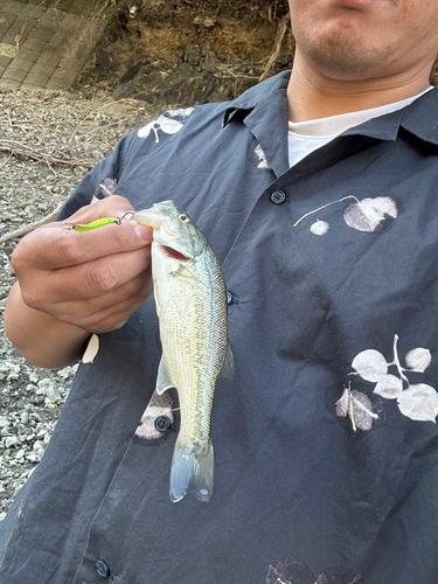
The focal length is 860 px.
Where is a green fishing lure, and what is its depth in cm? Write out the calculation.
Position in the image: (95, 223)
Opposite edges: (63, 228), (132, 214)
Span in pixels = sqrt((132 - 63)**2 + (228 - 214)**2) = 70 px
Physical span ~ 4.6 cm
Distance = focal length * physical span / span in pixels = 860 * 4.6 / 70 = 56.5 cm
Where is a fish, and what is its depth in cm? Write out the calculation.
Position in the image: (189, 339)
Opposite edges: (171, 201), (201, 500)
Span in pixels = sqrt((201 - 171)**2 + (500 - 201)**2) = 301 px
Physical span ~ 19.8 cm
Distance = focal length * physical span / span in pixels = 860 * 19.8 / 301 = 56.6 cm
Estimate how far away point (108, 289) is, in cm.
56.0
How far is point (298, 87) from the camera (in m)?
0.731
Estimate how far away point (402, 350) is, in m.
0.580
